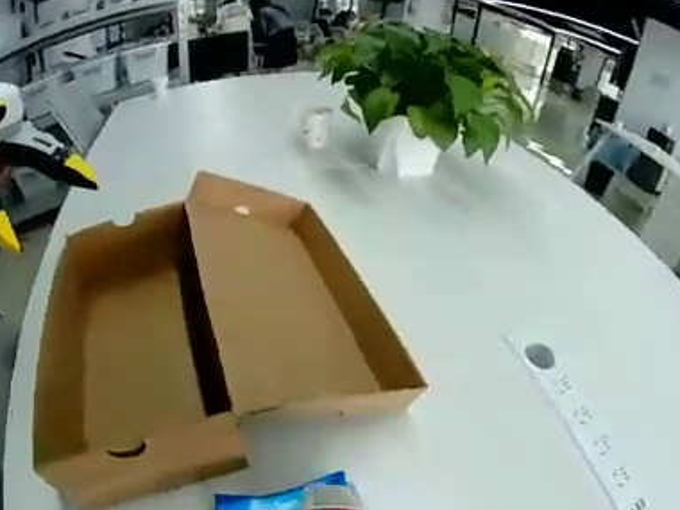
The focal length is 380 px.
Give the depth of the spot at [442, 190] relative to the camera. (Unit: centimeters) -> 69.0
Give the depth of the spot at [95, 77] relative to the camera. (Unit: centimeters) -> 177.0
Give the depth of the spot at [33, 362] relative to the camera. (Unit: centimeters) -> 32.0
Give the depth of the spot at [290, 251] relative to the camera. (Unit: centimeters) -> 44.5
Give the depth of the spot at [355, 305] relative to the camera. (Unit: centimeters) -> 37.7
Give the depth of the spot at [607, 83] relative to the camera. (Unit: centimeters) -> 406.6
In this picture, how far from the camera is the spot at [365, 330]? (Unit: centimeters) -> 35.7
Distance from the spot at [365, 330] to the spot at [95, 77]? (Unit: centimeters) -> 237.7
